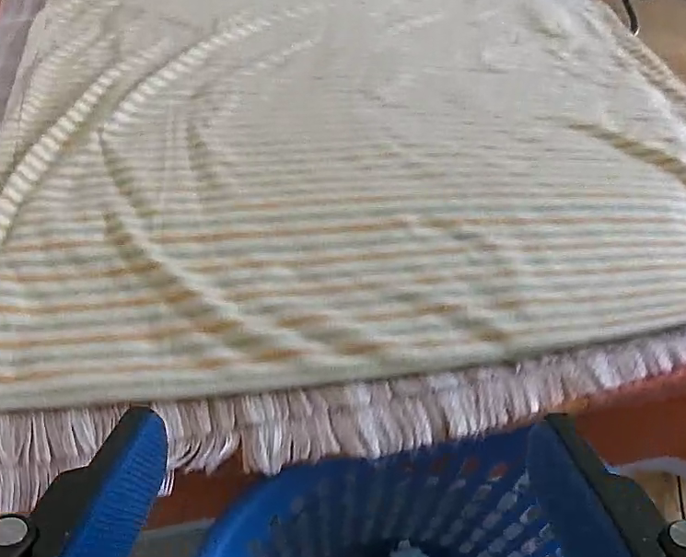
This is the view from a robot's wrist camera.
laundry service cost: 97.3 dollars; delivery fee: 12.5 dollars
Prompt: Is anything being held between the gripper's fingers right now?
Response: No, the fingers are apart and don't appear to be gripping anything.

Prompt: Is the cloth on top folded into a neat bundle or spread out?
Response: It is spread out, with some wrinkles in it.

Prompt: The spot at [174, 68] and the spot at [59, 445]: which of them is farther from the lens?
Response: spot at [174, 68]

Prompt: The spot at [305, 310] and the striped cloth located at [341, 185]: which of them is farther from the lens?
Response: striped cloth located at [341, 185]

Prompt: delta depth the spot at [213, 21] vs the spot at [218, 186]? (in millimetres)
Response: 120

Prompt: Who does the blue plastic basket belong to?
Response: I can't tell from the photo who owns it.

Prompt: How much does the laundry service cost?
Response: The laundry service costs 97.3 dollars.

